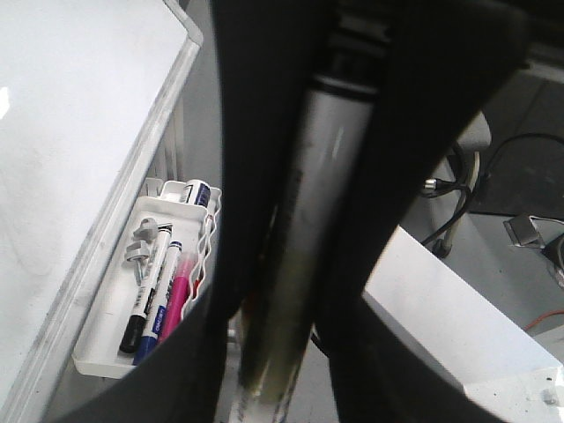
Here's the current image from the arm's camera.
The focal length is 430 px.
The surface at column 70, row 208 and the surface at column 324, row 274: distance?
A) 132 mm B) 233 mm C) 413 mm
B
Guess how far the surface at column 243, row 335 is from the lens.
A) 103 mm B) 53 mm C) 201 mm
A
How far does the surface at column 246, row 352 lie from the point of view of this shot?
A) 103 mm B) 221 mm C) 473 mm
A
